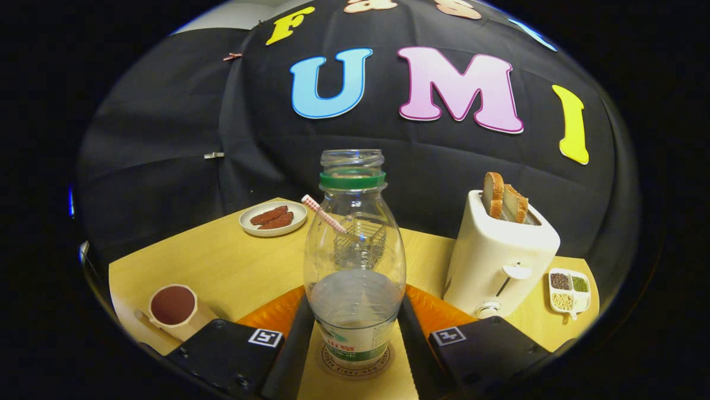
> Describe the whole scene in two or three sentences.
A fisheye view shows a light wooden table with a clear plastic bottle held at the gripper, a white toaster with bread in it, a plate of reddish-brown food, a cup and a small divided dish. Behind the table hangs dark cloth decorated with large colourful letters. Black gripper parts with square markers on them reach in from the bottom.
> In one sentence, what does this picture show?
It shows a robot or hand-held gripper at a clear plastic bottle on a wooden table set with food and a toaster, in front of a dark cloth with colourful letters.
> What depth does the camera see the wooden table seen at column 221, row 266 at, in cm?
Roughly 34.6 cm from the viewpoint.
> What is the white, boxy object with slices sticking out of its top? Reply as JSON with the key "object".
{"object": "toaster"}
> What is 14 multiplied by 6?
It's 84.
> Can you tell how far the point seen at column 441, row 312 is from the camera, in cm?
Depth: 8.5 cm.
